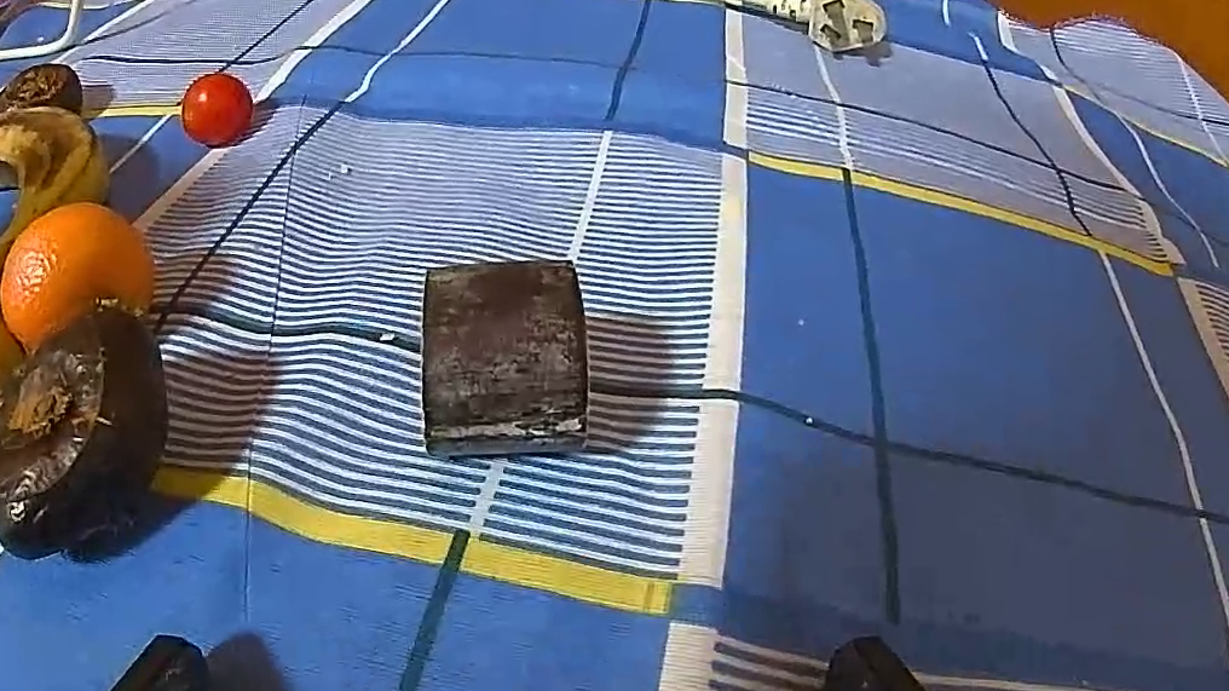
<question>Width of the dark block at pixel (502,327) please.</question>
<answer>I'd put it at 26 mm.</answer>
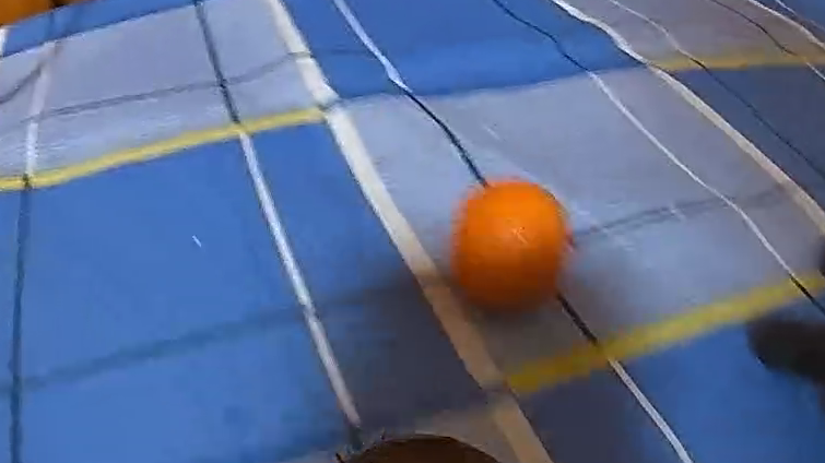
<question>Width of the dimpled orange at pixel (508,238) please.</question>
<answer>I'd put it at 33 mm.</answer>
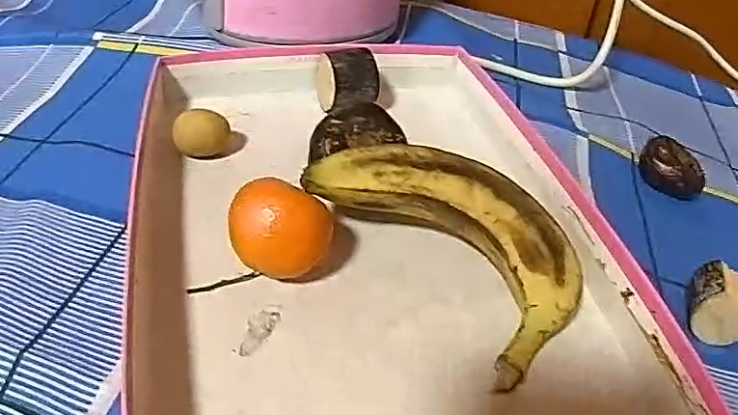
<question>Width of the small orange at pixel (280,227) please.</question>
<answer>I'd put it at 40 mm.</answer>
